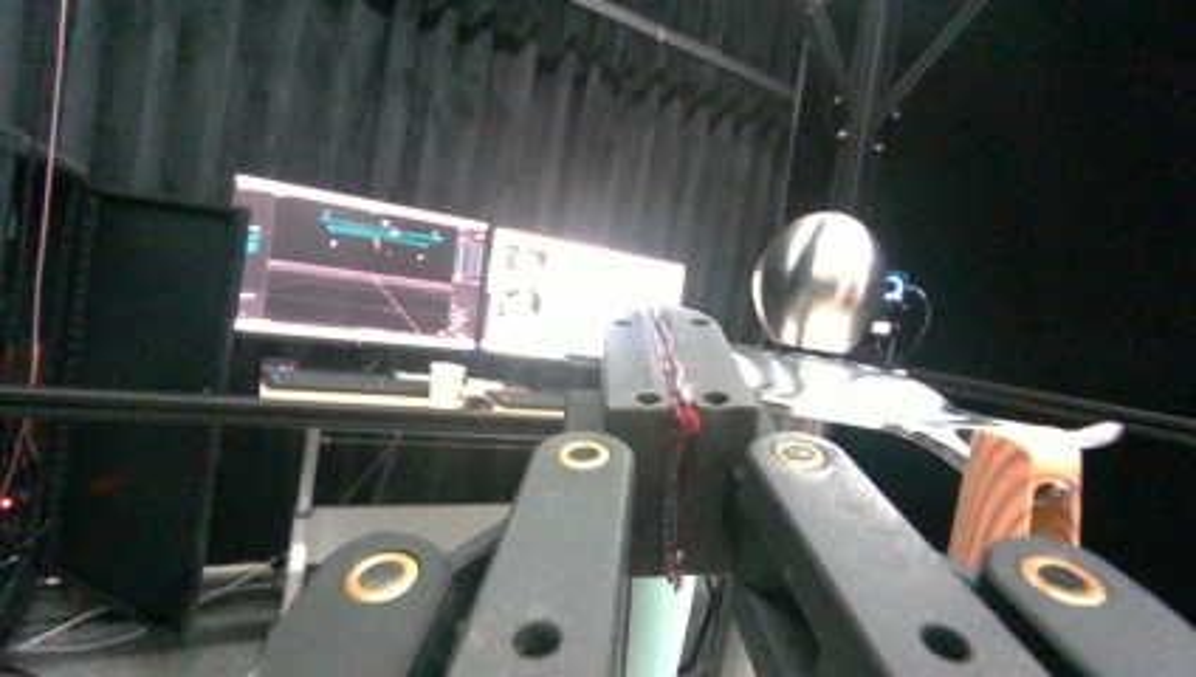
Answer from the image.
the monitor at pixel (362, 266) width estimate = 34 cm.
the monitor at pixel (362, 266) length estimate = 55 cm.
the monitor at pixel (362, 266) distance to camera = 149 cm.
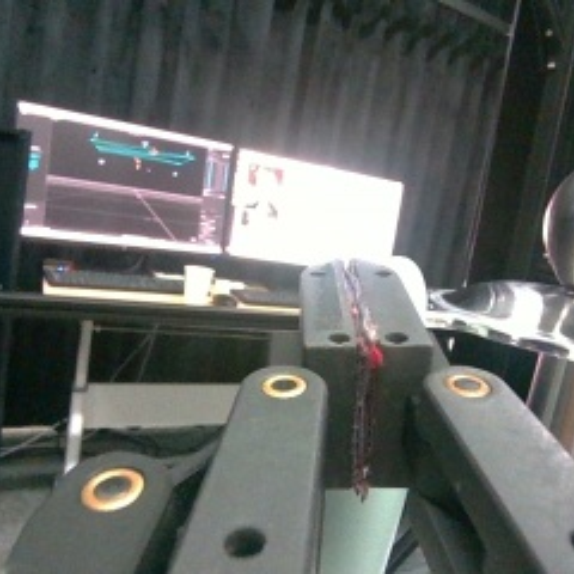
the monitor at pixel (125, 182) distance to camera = 148 cm.
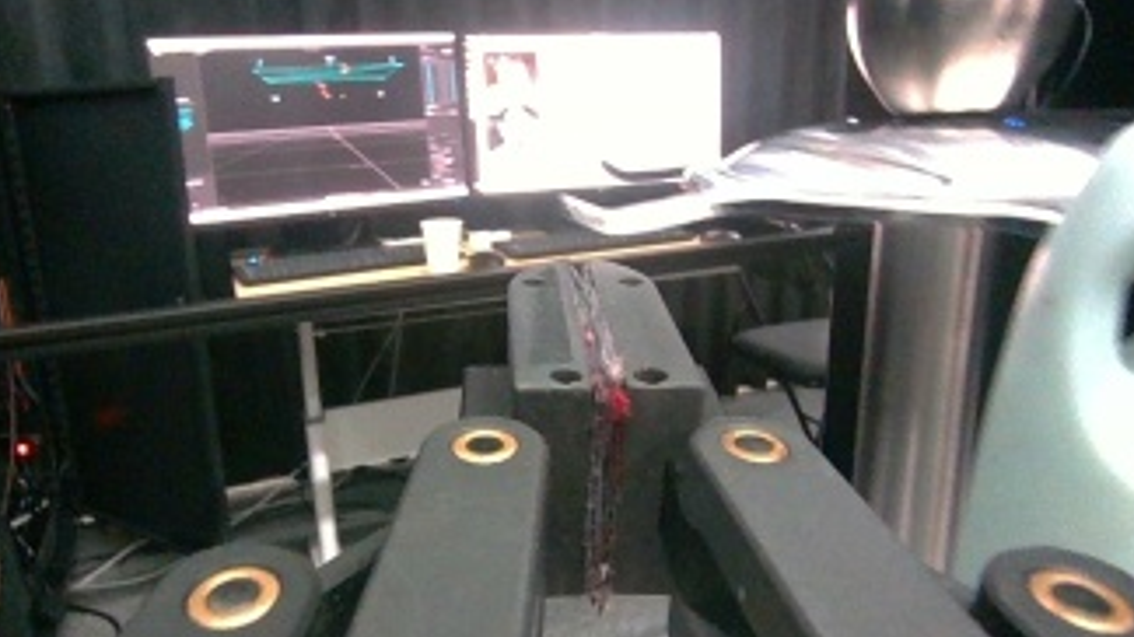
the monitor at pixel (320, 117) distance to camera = 151 cm.
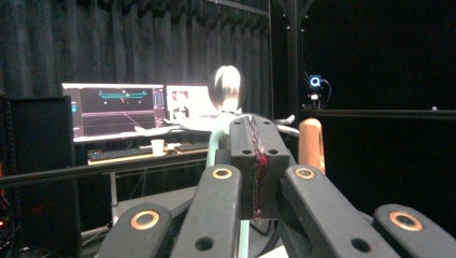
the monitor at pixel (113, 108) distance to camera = 148 cm.
